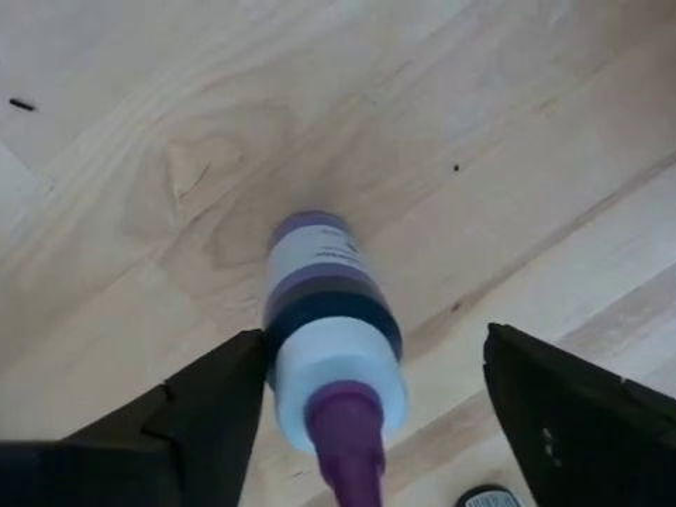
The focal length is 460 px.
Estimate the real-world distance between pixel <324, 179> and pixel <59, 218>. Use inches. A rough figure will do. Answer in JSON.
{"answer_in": 4}
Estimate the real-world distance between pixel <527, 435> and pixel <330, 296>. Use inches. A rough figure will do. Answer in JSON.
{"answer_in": 2}
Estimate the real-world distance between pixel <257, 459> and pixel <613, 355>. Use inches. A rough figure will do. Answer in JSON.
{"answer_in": 7}
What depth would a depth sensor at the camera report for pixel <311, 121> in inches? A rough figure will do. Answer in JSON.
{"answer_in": 6}
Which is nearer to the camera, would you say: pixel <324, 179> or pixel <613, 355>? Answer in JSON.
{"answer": "pixel <324, 179>"}
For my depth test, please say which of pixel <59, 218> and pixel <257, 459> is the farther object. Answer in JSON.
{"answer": "pixel <257, 459>"}
